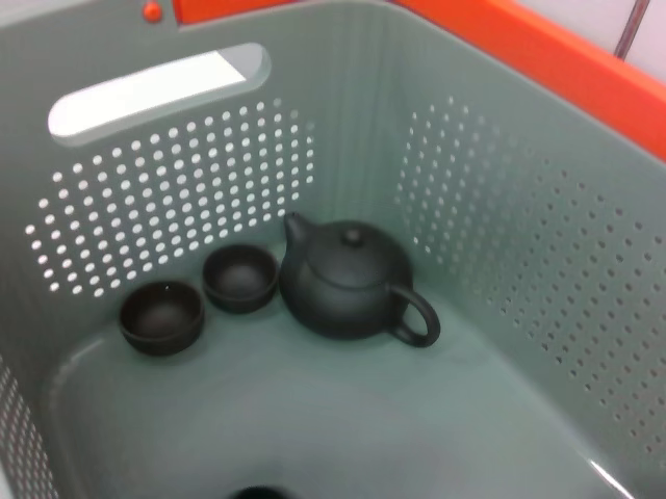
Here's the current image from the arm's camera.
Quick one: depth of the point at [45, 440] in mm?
Roughly 328 mm.
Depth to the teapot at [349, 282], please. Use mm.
Roughly 371 mm from the viewpoint.
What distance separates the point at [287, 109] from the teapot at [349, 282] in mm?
My estimate is 107 mm.
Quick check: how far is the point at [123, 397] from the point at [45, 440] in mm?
It's about 46 mm.
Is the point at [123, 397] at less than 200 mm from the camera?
Nope
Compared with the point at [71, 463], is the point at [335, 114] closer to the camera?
Nope
